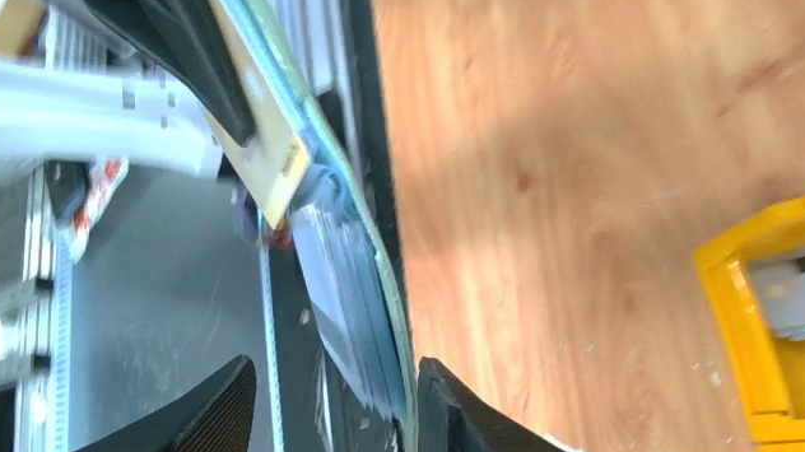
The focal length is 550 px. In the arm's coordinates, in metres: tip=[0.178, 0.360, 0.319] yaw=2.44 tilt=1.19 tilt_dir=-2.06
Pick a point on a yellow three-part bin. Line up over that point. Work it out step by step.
Yellow three-part bin: at (786, 373)
Going straight down, the gripper lands at: (344, 370)
Gap right in the picture ≈ 0.147 m
Gap up in the picture ≈ 0.023 m
Picture right, in the arm's axes = (cos(yaw), sin(yaw)) = (cos(2.44), sin(2.44)) = (-0.764, 0.645)
Picture up, in the arm's axes = (-sin(yaw), cos(yaw)) = (-0.645, -0.764)
Move = gap right × picture right + gap up × picture up = 0.147 × (-0.764, 0.645) + 0.023 × (-0.645, -0.764) = (-0.127, 0.077) m
Goal = tip + move = (0.178, 0.360) + (-0.127, 0.077) = (0.051, 0.437) m
Length of the move = √((-0.127)² + 0.077²) = 0.149 m
Lined up before moving (within 0.02 m)? 0.149 ≥ 0.02, so no
